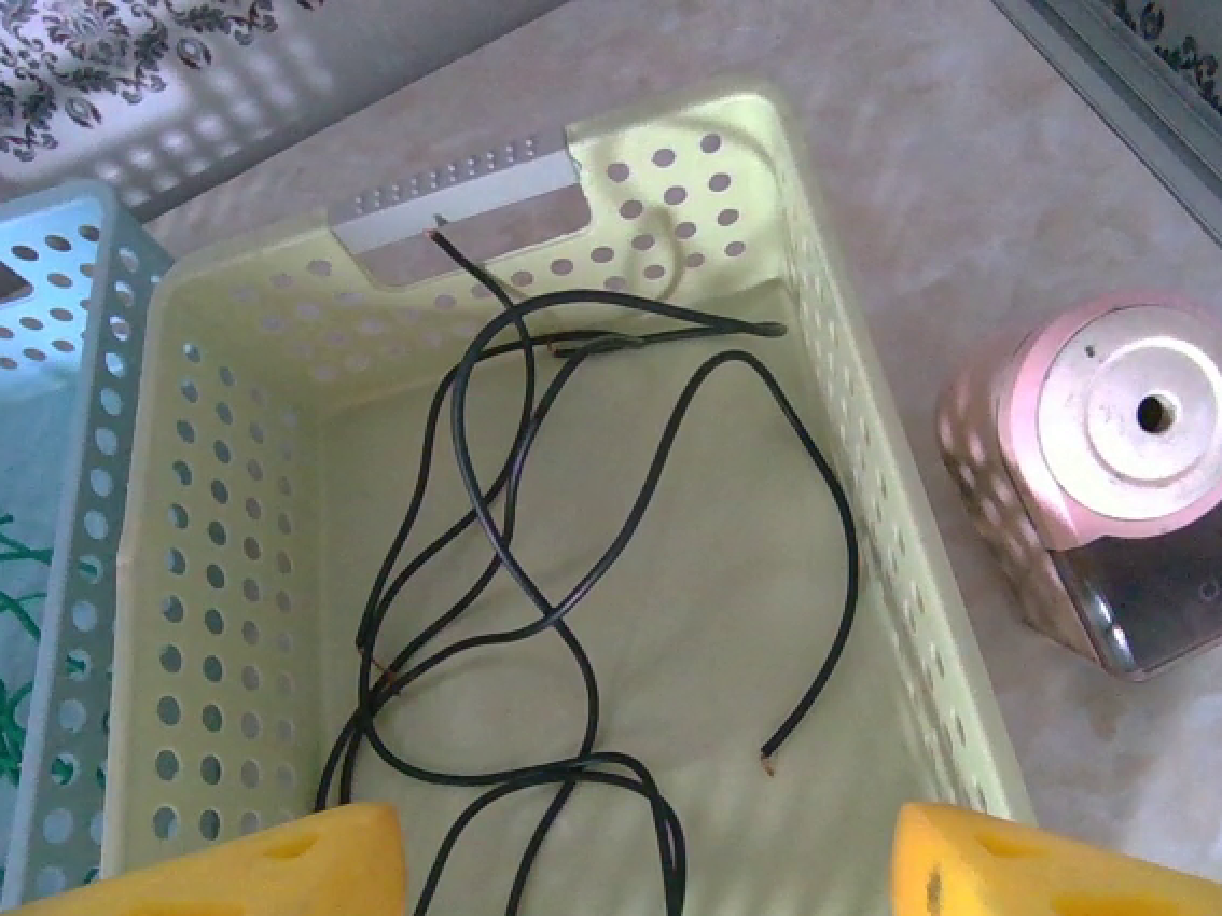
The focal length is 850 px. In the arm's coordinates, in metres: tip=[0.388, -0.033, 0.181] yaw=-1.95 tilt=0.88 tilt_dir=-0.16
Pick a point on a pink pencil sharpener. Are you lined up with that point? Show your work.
Pink pencil sharpener: at (1113, 458)
Spot straight below the gripper: (794, 871)
Gap right in the image ~ 0.083 m
Gap up in the image ~ 0.081 m
Image right, in the arm's axes = (cos(yaw), sin(yaw)) = (cos(-1.95), sin(-1.95)) = (-0.370, -0.929)
Image up, in the arm's axes = (-sin(yaw), cos(yaw)) = (0.929, -0.370)
Move = gap right * image right + gap up * image up = 0.083 * (-0.370, -0.929) + 0.081 * (0.929, -0.370) = (0.045, -0.107) m
Target = tip + move = (0.388, -0.033) + (0.045, -0.107) = (0.433, -0.140) m
Length of the move = sqrt(0.045**2 + (-0.107)**2) = 0.116 m
Lined up (within 0.02 m)? 0.116 >= 0.02, so no
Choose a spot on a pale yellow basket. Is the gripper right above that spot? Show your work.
Pale yellow basket: at (294, 367)
Spot straight below the gripper: (794, 871)
Gap right in the image ~ -0.165 m
Gap up in the image ~ 0.173 m
Image right, in the arm's axes = (cos(yaw), sin(yaw)) = (cos(-1.95), sin(-1.95)) = (-0.370, -0.929)
Image up, in the arm's axes = (-sin(yaw), cos(yaw)) = (0.929, -0.370)
Move = gap right * image right + gap up * image up = -0.165 * (-0.370, -0.929) + 0.173 * (0.929, -0.370) = (0.222, 0.089) m
Target = tip + move = (0.388, -0.033) + (0.222, 0.089) = (0.610, 0.056) m
Length of the move = sqrt(0.222**2 + 0.089**2) = 0.239 m
Lined up (within 0.02 m)? 0.239 >= 0.02, so no
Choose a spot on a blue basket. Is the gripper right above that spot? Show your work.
Blue basket: at (46, 361)
Spot straight below the gripper: (794, 871)
Gap right in the image ~ -0.297 m
Gap up in the image ~ 0.205 m
Image right, in the arm's axes = (cos(yaw), sin(yaw)) = (cos(-1.95), sin(-1.95)) = (-0.370, -0.929)
Image up, in the arm's axes = (-sin(yaw), cos(yaw)) = (0.929, -0.370)
Move = gap right * image right + gap up * image up = -0.297 * (-0.370, -0.929) + 0.205 * (0.929, -0.370) = (0.300, 0.200) m
Target = tip + move = (0.388, -0.033) + (0.300, 0.200) = (0.688, 0.167) m
Length of the move = sqrt(0.300**2 + 0.200**2) = 0.361 m
Lined up (within 0.02 m)? 0.361 >= 0.02, so no
